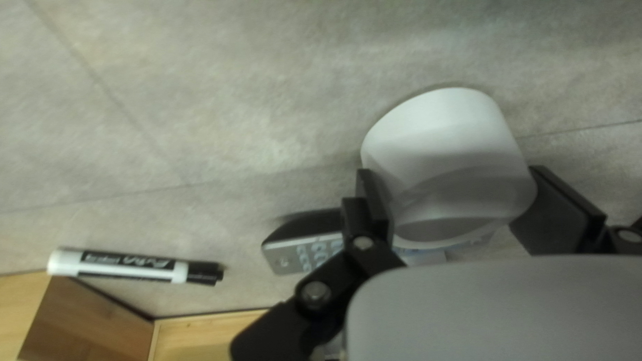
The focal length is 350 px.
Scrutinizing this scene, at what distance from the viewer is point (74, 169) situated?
0.626ft

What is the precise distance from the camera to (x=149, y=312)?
0.403m

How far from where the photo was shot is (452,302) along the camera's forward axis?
0.077 meters

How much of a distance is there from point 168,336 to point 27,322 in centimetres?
15.9

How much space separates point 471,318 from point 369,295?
2.1cm

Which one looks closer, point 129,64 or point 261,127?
point 129,64

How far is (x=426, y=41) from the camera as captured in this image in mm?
137

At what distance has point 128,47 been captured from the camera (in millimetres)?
133

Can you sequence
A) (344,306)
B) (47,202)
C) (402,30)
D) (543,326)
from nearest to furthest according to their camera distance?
1. (543,326)
2. (344,306)
3. (402,30)
4. (47,202)

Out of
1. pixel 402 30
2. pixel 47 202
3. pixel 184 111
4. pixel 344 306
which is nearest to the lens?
pixel 344 306

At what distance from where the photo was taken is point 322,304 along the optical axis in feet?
0.333

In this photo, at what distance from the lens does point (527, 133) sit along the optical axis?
18.4 centimetres

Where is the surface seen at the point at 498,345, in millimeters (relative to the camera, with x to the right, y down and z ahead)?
(34, 30, 68)

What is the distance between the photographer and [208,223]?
0.246 m

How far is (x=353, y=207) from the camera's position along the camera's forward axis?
140mm

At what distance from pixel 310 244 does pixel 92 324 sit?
24.1cm

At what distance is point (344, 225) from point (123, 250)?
21.0 cm

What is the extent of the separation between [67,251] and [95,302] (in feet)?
0.299

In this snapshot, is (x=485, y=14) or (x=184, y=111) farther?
(x=184, y=111)

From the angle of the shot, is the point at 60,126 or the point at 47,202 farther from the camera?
the point at 47,202

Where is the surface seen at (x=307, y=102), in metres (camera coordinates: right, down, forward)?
(-0.005, -0.038, 0.160)

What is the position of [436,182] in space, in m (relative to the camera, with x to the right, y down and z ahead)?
(0.045, -0.002, 0.139)

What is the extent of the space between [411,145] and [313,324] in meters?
0.082
